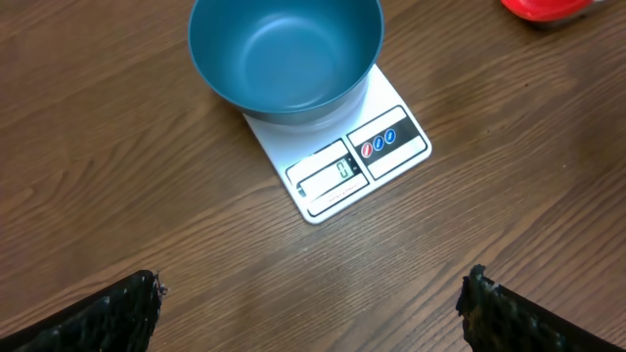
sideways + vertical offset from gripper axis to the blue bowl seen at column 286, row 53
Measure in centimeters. 3 cm left and 4 cm up.
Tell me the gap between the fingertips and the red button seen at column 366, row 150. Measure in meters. 0.24 m.
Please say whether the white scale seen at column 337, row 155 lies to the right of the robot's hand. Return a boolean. True
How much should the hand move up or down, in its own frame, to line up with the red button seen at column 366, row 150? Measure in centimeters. 5 cm down.
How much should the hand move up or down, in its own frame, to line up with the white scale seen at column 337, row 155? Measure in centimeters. 5 cm down.
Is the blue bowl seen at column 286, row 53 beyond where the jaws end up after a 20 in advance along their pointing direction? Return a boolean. False
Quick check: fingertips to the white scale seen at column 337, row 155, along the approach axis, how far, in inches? 9 in.
